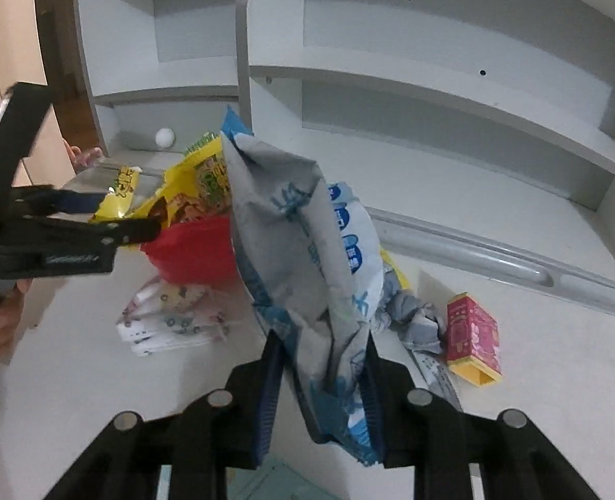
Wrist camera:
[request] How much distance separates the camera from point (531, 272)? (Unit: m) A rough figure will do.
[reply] 0.25 m
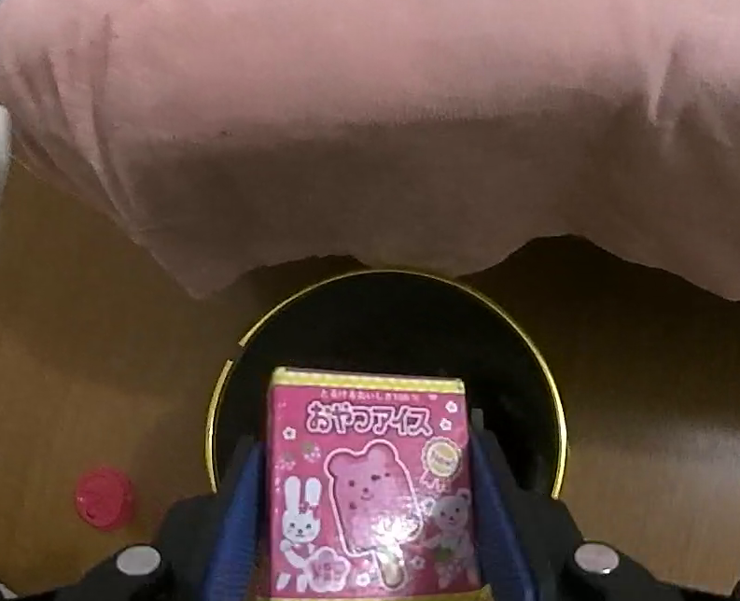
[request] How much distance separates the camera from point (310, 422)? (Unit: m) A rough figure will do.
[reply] 0.11 m
